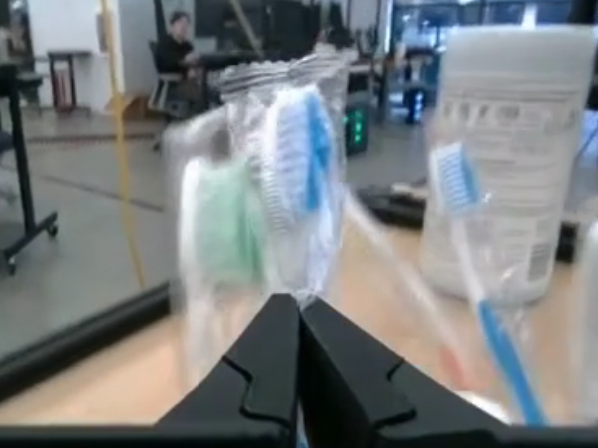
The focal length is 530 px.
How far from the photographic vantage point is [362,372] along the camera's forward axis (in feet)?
0.238

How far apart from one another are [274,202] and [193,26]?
4.833 metres

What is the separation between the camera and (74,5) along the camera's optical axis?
16.658ft

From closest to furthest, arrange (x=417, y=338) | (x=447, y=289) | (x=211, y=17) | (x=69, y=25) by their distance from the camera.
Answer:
(x=417, y=338) → (x=447, y=289) → (x=211, y=17) → (x=69, y=25)

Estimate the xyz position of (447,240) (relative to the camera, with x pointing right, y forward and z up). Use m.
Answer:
(0.119, 0.443, -0.013)

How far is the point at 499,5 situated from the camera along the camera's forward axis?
4.985 meters

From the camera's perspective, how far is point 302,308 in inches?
3.91

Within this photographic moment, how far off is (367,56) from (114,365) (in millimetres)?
5080

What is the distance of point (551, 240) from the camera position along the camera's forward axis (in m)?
0.434

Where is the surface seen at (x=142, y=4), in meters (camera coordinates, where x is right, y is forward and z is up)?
(-1.566, 5.107, 2.200)

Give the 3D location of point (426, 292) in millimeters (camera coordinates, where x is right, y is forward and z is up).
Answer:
(98, 427, -54)

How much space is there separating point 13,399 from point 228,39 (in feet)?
14.982

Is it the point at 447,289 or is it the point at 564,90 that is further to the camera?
the point at 447,289

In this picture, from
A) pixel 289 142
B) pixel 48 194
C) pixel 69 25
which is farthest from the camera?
pixel 69 25

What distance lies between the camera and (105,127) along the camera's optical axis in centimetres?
527.9

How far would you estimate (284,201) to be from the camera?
11.1cm

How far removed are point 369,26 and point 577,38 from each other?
509.2 cm

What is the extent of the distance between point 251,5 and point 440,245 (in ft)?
15.101

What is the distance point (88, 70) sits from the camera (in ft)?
17.804

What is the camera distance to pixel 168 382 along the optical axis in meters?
0.318

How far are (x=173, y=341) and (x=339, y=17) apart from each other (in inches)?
203.41

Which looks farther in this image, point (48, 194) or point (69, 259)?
point (48, 194)

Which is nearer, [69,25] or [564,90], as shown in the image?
[564,90]
